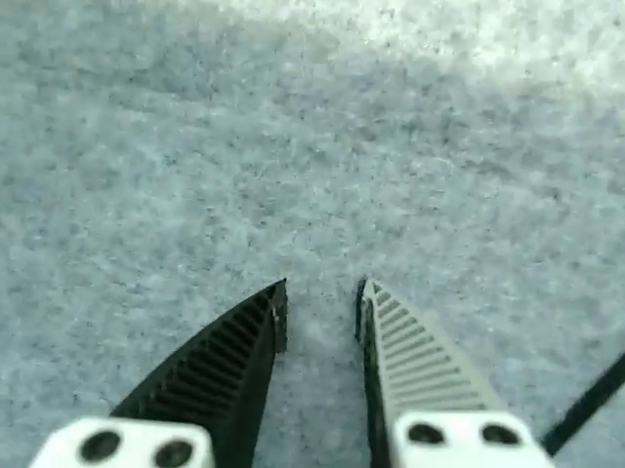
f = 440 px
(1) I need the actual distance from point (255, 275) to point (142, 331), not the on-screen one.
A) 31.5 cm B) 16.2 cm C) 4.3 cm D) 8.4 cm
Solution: C
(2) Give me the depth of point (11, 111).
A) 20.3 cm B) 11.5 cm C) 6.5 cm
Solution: B
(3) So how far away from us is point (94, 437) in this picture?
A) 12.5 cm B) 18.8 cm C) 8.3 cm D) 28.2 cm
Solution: C
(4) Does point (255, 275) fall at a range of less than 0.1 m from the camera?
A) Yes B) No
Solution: B
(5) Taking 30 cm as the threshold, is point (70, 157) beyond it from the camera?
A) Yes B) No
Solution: B
